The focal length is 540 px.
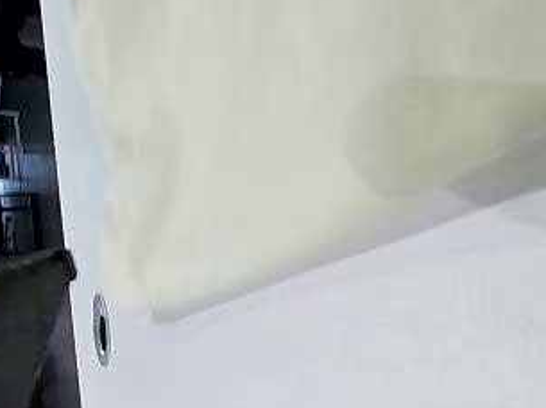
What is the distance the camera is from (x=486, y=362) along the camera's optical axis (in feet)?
0.387

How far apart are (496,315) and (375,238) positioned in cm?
4.5

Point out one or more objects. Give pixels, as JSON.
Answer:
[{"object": "folded T-shirt", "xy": [394, 34]}]

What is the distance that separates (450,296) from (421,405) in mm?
34

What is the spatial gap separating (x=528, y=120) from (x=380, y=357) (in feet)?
0.272

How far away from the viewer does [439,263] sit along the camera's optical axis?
13.1 centimetres

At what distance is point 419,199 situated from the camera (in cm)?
13.3

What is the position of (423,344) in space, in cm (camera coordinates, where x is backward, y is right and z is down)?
(-13.7, 3.9, 3.7)

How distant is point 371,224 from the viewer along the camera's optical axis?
152 millimetres

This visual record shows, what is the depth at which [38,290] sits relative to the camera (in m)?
0.096

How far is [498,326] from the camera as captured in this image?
11.5cm

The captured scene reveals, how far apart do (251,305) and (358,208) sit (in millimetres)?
93

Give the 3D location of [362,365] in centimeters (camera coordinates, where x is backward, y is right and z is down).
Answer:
(-16.2, 2.7, 5.0)

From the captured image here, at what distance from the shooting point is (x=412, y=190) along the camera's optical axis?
0.439ft

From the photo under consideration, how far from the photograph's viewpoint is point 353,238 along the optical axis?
16.1 centimetres
